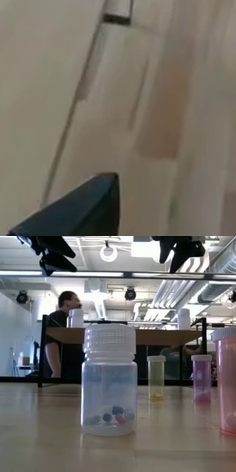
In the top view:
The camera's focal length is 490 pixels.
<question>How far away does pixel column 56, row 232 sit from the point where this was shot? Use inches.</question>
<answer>Roughly 3.0 inches.</answer>
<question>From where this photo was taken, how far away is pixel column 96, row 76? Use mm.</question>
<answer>474 millimeters or so.</answer>
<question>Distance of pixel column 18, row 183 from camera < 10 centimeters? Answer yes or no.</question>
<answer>no</answer>
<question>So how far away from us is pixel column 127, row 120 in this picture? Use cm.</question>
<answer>Maybe 44.7 centimeters.</answer>
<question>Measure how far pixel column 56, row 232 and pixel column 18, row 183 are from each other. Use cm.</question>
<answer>I get 17.8 centimeters.</answer>
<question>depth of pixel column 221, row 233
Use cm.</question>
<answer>Pixel column 221, row 233 sits about 38.9 centimeters away.</answer>
